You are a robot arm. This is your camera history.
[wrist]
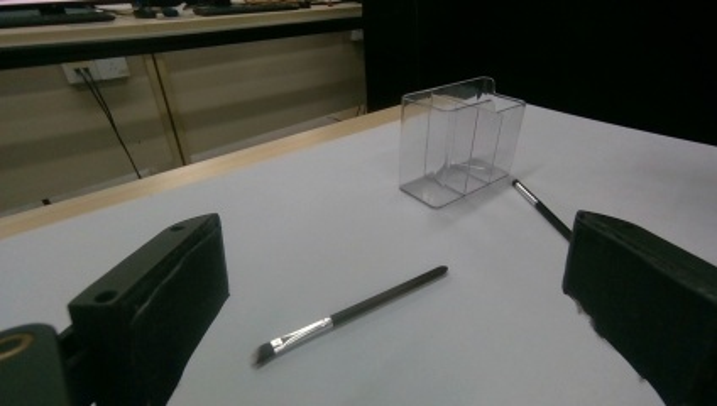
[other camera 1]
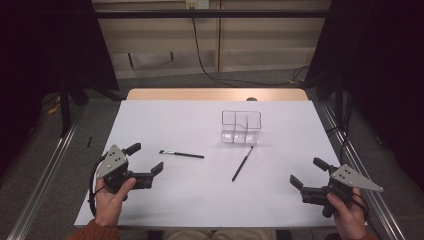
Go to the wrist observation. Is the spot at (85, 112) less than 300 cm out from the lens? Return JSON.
{"estimate": true}
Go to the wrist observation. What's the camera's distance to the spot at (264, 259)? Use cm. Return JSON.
{"estimate_cm": 30.3}
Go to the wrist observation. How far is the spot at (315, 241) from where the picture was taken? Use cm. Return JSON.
{"estimate_cm": 32.3}
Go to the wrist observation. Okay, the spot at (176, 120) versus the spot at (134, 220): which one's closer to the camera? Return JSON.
{"estimate": "spot at (134, 220)"}
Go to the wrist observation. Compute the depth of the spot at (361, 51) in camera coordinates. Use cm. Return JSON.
{"estimate_cm": 181.9}
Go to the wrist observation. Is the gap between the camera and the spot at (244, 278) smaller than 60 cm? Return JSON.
{"estimate": true}
